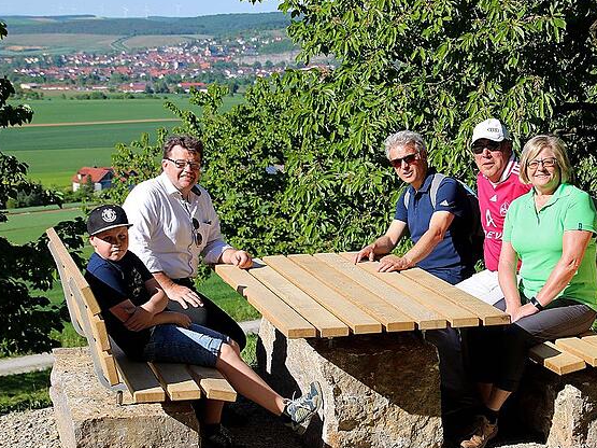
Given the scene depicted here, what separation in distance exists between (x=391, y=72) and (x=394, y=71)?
0.03 m

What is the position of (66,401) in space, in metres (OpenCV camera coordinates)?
(-1.03, 0.79, 4.47)

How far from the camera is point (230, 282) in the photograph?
209 inches

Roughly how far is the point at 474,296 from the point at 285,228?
1294 centimetres

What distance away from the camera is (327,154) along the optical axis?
9671 mm

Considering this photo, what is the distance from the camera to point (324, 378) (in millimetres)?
4481

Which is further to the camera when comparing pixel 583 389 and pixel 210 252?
pixel 210 252

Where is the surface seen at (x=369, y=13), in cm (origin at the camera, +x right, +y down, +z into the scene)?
(60, -178, 844)

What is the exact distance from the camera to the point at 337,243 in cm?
1015

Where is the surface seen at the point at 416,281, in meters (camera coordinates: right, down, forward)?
(0.61, 0.30, 5.12)

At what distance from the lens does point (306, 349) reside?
478 centimetres

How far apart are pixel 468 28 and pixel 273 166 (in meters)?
12.2

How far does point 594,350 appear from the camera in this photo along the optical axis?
4.59 metres

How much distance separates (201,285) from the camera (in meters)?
32.2

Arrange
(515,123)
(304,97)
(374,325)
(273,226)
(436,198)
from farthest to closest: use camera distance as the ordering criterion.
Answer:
(273,226) → (304,97) → (515,123) → (436,198) → (374,325)

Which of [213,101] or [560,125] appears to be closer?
[560,125]

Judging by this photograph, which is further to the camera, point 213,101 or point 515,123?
point 213,101

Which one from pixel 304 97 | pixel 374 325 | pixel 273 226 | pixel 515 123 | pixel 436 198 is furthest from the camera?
pixel 273 226

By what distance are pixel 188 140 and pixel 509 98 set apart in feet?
10.7

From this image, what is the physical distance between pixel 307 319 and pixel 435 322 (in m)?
0.55

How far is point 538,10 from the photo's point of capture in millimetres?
7979

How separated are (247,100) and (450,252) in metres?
13.8

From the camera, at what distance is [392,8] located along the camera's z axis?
8344 mm
